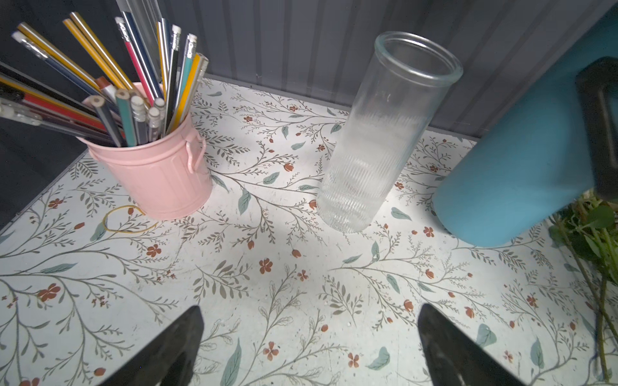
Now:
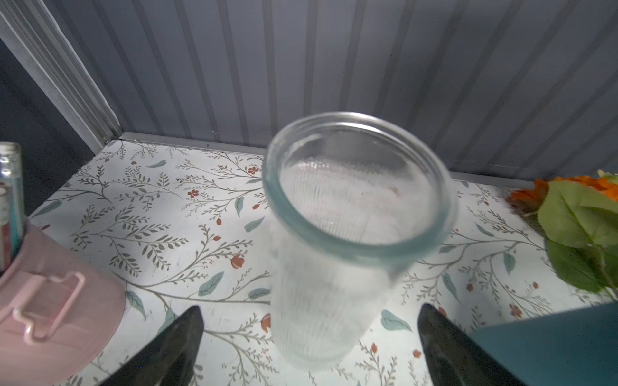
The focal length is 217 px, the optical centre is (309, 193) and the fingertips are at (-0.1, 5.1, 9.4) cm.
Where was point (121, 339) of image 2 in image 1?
[214, 201]
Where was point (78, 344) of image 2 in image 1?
[195, 192]
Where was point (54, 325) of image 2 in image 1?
[196, 166]
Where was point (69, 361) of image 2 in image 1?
[188, 203]
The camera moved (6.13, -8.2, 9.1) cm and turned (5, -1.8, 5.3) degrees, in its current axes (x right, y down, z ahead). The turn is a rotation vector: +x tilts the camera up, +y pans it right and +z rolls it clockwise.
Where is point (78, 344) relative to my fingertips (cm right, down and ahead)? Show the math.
In image 1: (195, 192)
Lens distortion: small
Without the rotation = (195, 192) rotated by (-5, 1.8, -5.3) degrees = (204, 221)
Disparity in x = 204 - 78 = 126 px
Pixels from centre = 204 - 309 = -105 px
Depth = (focal length * move right - pixels from centre * move ahead) / disparity = (217 * 6.13 - (-105) * 9.1) / 126 = (1330.21 - (-955.5)) / 126 = 2285.71 / 126 = 18.1 cm
Right of the camera ~ -19.4 cm
Down from the camera ~ 11.8 cm
From the fingertips = (right, down, depth) - fingertips = (-19.4, 11.8, 18.1) - (-0.1, 5.1, 9.4) = (-19.3, 6.7, 8.7) cm
Between the fingers? no
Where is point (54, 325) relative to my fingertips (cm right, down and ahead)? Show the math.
In image 1: (196, 166)
Lens distortion: small
Without the rotation = (196, 166) rotated by (-5, 1.8, -5.3) degrees = (204, 195)
Disparity in x = 204 - 54 = 150 px
Pixels from centre = 204 - 309 = -105 px
Depth = (focal length * move right - pixels from centre * move ahead) / disparity = (217 * 6.13 - (-105) * 9.1) / 150 = (1330.21 - (-955.5)) / 150 = 2285.71 / 150 = 15.2 cm
Right of the camera ~ -17.9 cm
Down from the camera ~ 8.6 cm
From the fingertips = (right, down, depth) - fingertips = (-17.9, 8.6, 15.2) - (-0.1, 5.1, 9.4) = (-17.8, 3.5, 5.8) cm
Between the fingers? no
